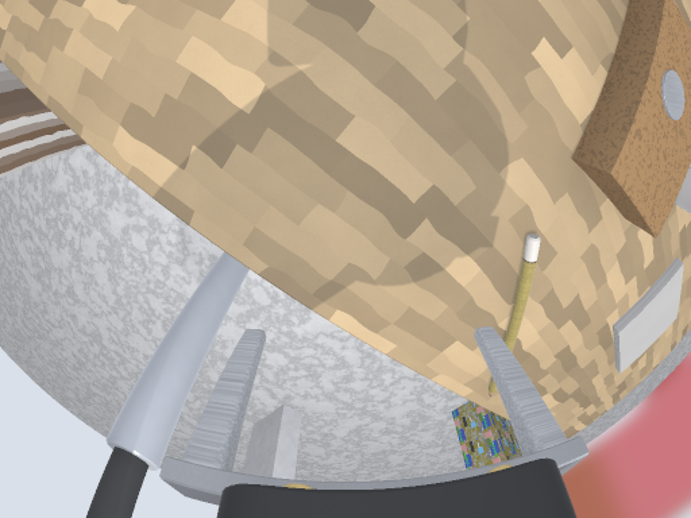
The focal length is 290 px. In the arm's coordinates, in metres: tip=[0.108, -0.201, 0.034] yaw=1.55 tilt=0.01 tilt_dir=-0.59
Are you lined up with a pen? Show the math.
Pen: at (521, 294)
Where the gripper would land: (366, 266)
Offset right in the image ≈ 0.082 m
Offset up in the image ≈ -0.013 m
Image right, in the arm's axes = (cos(yaw), sin(yaw)) = (cos(1.55), sin(1.55)) = (0.021, 1.000)
Image up, in the arm's axes = (-sin(yaw), cos(yaw)) = (-1.000, 0.021)
Move = offset right × image right + offset up × image up = 0.082 × (0.021, 1.000) + (-0.013) × (-1.000, 0.021) = (0.015, 0.082) m
Target = tip + move = (0.108, -0.201) + (0.015, 0.082) = (0.123, -0.119) m
Length of the move = √(0.015² + 0.082²) = 0.083 m
Lined up (within 0.02 m)? 0.083 ≥ 0.02, so no
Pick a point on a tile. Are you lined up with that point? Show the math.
Tile: at (648, 317)
Where the gripper would land: (366, 266)
Offset right in the image ≈ 0.247 m
Offset up in the image ≈ -0.045 m
Image right, in the arm's axes = (cos(yaw), sin(yaw)) = (cos(1.55), sin(1.55)) = (0.021, 1.000)
Image up, in the arm's axes = (-sin(yaw), cos(yaw)) = (-1.000, 0.021)
Move = offset right × image right + offset up × image up = 0.247 × (0.021, 1.000) + (-0.045) × (-1.000, 0.021) = (0.050, 0.246) m
Target = tip + move = (0.108, -0.201) + (0.050, 0.246) = (0.158, 0.045) m
Length of the move = √(0.050² + 0.246²) = 0.251 m
Lined up (within 0.02 m)? 0.251 ≥ 0.02, so no
